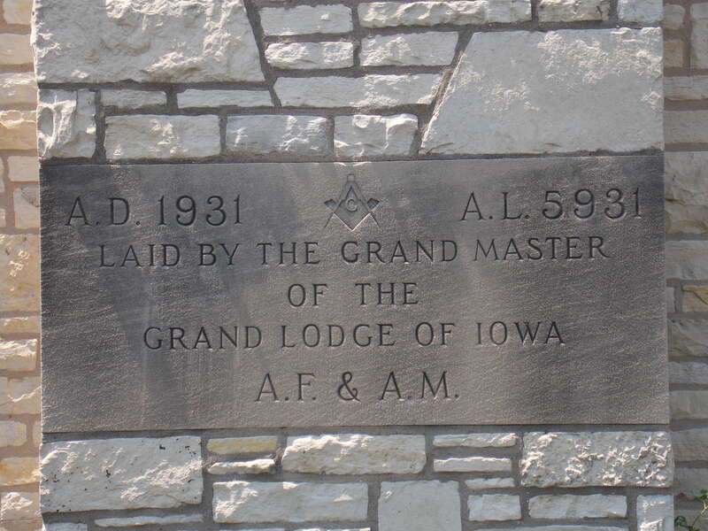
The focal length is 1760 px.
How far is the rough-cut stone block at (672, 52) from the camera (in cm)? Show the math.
Edges: (674, 39), (674, 67)
Real size: about 5.4 cm
Size in pixels = 67 - 39 = 28 px
Depth = focal length * real size / size in pixels = 1760 * 5.4 / 28 = 339.4 cm
